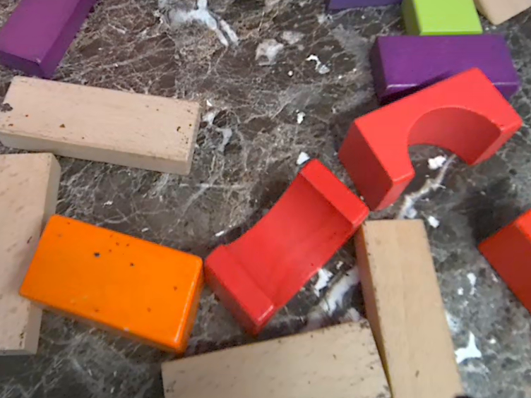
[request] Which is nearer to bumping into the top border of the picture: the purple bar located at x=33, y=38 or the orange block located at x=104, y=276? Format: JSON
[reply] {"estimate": "the purple bar"}
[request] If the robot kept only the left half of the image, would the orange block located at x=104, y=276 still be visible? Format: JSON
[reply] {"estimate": "yes"}
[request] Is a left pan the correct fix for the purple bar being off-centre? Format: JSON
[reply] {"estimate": "yes"}
